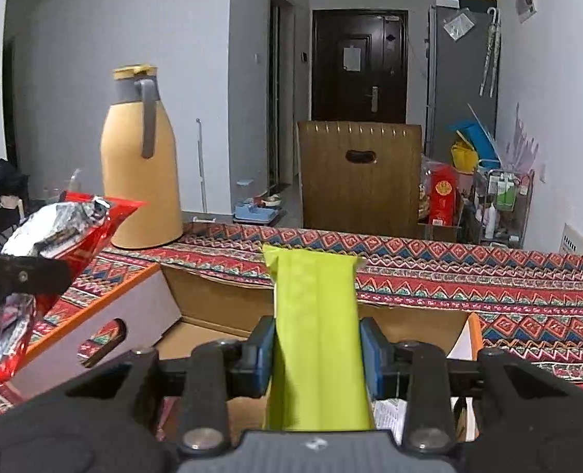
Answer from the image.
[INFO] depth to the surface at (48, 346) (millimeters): 265
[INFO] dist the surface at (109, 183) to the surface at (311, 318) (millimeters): 584
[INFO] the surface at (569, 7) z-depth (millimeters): 1075
